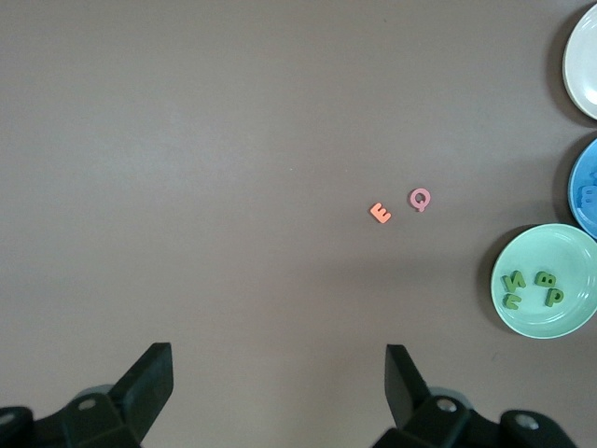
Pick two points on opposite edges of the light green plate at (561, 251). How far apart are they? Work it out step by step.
Real size ≈ 19.7 cm
Opposite edges: (543, 225), (543, 338)
Apparent size = 338 − 225 = 113 px
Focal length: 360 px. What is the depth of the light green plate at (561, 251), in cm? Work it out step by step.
Depth = focal length × real size ÷ apparent size = 360 × 19.7 ÷ 113 = 62.8 cm
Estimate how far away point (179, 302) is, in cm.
61.4
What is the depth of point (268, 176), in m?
0.592
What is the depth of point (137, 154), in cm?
58.1
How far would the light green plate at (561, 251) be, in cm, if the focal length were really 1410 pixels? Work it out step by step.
Depth = focal length × real size ÷ apparent size = 1410 × 19.7 ÷ 113 = 245.8 cm
